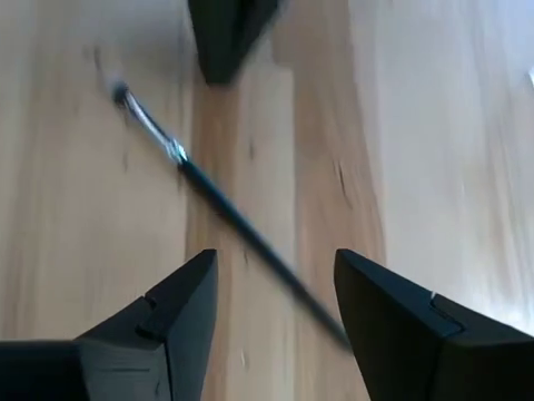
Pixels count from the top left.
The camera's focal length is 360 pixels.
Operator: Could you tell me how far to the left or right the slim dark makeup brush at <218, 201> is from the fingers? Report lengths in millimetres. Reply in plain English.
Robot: The left-right offset of the slim dark makeup brush at <218, 201> with respect to the end effector is 22 millimetres to the left.
